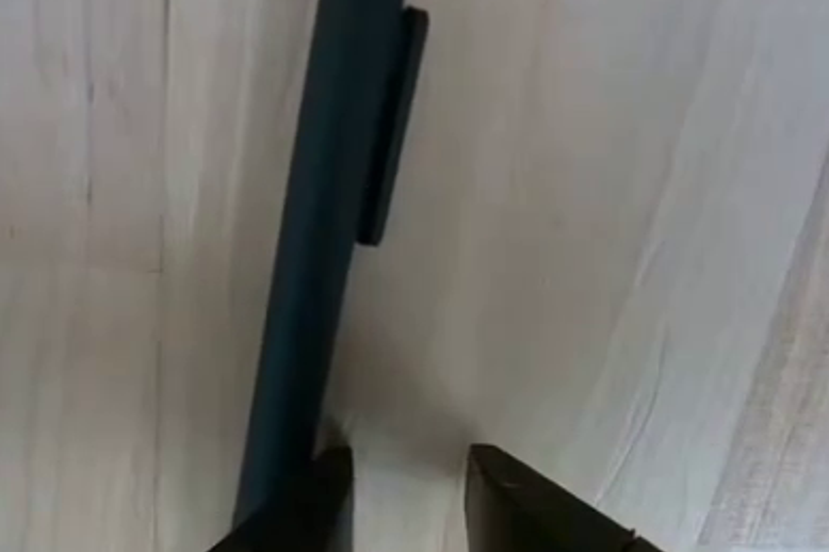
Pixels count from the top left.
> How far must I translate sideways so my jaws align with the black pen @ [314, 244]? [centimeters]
Left: 1.4 cm
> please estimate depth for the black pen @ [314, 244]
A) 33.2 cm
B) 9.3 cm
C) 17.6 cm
B
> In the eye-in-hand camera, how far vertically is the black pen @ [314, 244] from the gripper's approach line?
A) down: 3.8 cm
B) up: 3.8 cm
B
